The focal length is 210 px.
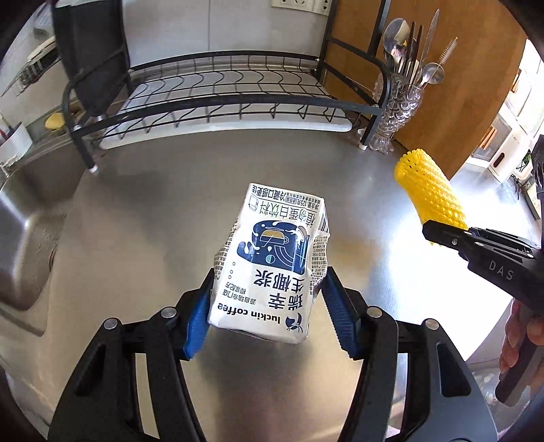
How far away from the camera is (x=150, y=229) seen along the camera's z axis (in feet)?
0.587

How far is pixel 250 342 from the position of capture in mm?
138

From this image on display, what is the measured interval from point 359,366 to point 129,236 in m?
0.243

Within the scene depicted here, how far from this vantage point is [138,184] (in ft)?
0.679

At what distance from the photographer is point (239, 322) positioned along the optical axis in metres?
0.087

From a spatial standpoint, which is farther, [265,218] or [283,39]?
[283,39]

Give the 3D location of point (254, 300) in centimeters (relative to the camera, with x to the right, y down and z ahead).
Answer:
(-0.8, 3.8, 9.3)

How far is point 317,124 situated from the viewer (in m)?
0.251

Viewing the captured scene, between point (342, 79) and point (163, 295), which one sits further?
point (342, 79)

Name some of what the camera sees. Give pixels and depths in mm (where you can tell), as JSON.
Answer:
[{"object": "sink", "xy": [24, 231]}, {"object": "steel counter", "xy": [143, 211], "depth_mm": 189}, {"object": "black wire dish rack", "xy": [221, 92]}, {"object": "wooden board", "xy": [459, 85]}, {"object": "sleeve", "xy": [428, 190], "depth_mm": 138}]

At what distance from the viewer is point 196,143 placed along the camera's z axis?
25.0cm

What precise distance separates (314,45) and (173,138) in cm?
35.2

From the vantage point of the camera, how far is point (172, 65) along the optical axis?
30.1 centimetres

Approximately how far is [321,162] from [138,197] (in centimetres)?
22.6

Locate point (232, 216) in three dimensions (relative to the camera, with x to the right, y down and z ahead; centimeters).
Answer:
(-3.8, -0.2, 19.7)

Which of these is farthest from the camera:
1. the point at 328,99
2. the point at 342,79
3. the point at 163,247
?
the point at 342,79

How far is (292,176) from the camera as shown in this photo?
235mm

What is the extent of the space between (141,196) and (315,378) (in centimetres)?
24.3
